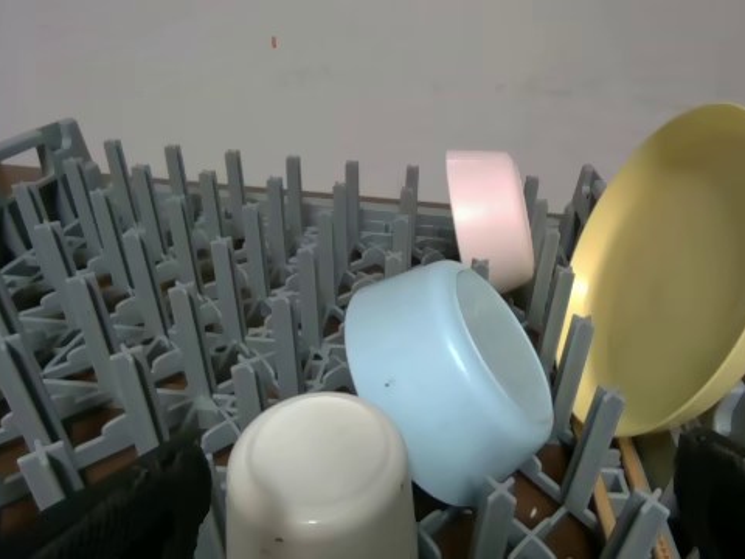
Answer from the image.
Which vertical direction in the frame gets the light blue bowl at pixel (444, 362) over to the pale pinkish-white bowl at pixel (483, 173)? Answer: up
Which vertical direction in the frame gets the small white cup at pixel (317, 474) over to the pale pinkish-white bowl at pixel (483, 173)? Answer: up
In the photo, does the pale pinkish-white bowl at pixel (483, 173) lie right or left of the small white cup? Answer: right
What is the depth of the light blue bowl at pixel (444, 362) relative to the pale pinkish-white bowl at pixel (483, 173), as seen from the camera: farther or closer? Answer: closer
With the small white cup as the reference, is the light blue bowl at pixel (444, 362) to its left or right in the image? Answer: right
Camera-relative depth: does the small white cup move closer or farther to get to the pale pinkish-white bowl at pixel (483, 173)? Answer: farther
